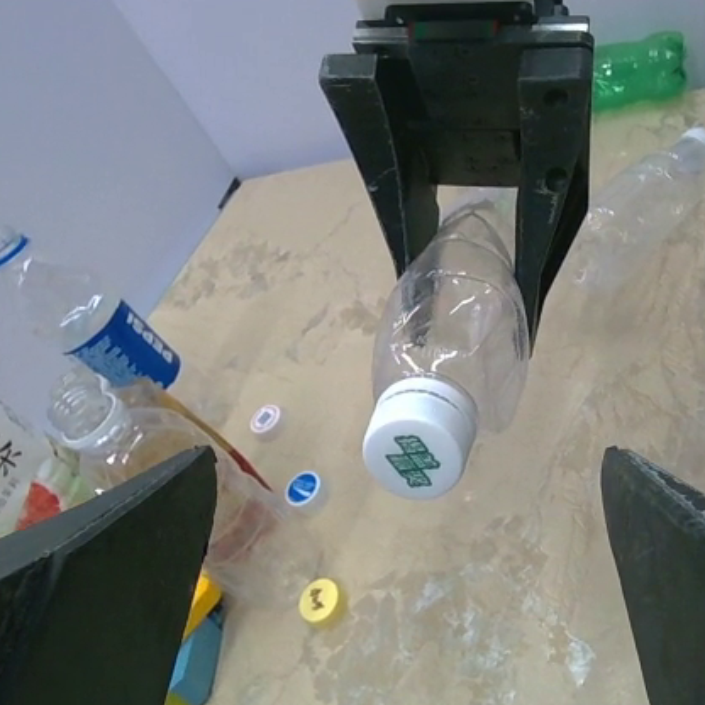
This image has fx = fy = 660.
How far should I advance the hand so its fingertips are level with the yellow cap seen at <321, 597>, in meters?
0.090 meters

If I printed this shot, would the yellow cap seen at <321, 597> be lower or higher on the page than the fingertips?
lower

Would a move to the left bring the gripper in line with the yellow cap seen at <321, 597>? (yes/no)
yes

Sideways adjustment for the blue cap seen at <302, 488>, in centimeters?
left 9.5 centimeters

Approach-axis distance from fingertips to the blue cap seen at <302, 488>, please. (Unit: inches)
6.9 inches

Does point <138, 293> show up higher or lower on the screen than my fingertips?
higher

